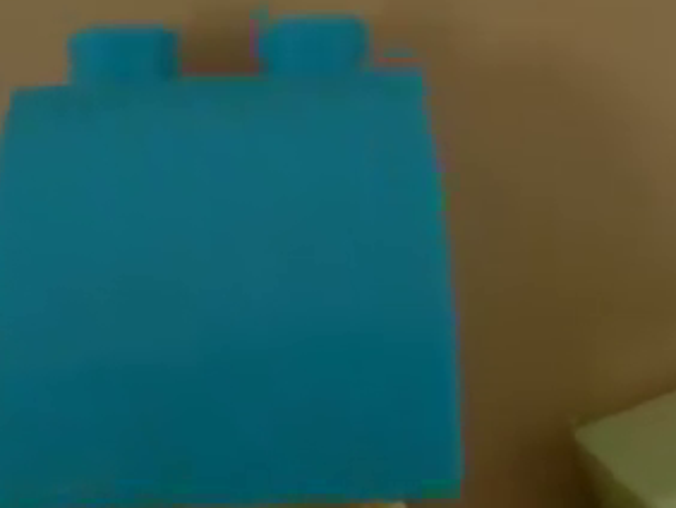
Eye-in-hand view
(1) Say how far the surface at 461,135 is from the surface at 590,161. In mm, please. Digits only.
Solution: 13
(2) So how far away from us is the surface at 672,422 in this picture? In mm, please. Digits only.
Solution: 92
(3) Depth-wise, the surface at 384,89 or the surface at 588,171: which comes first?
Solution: surface at 384,89
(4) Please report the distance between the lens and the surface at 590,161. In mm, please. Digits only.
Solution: 96
